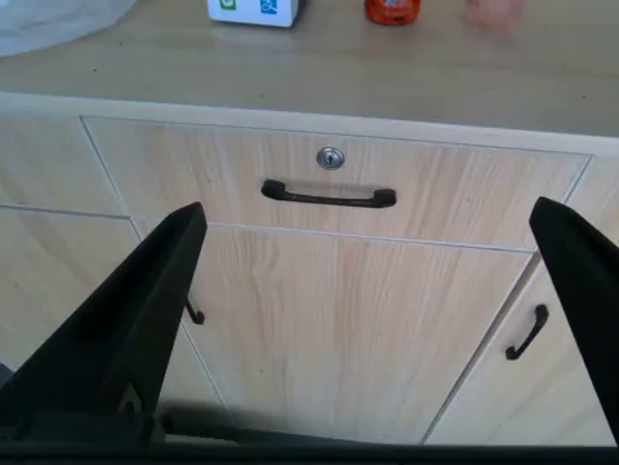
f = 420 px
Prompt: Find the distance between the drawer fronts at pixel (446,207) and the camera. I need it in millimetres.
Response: Maybe 376mm.

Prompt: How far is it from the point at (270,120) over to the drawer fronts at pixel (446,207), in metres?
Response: It comes to 0.175m.

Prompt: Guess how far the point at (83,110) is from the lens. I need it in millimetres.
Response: 340mm from the camera.

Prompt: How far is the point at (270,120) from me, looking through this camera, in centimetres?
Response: It's about 32.5cm away.

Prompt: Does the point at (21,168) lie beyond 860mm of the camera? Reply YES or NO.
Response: NO.

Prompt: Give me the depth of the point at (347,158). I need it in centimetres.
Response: The camera is 34.0cm from the point at (347,158).

